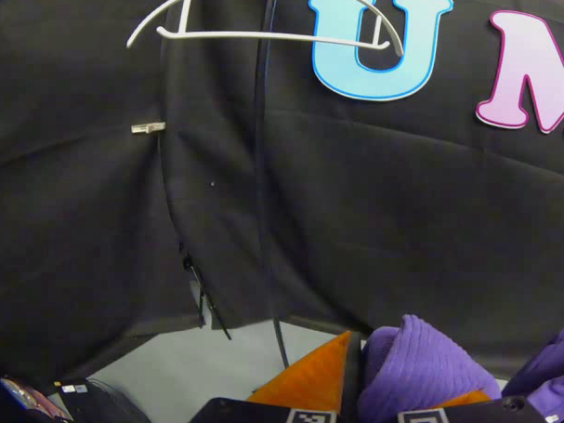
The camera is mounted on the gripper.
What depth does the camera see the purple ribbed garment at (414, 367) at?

around 3.4 in

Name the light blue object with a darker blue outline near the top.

A letter U

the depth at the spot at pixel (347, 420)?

around 2.9 in

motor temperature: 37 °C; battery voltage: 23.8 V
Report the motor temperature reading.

The motor temperature is 37 °C.

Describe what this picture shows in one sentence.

A white hanger and large pastel letters are seen against a hanging black sheet, with purple ribbed fabric and orange gripper fingers along the bottom.

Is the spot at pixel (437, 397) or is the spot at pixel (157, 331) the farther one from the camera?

the spot at pixel (157, 331)

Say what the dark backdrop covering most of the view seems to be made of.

Black fabric or similar sheeting

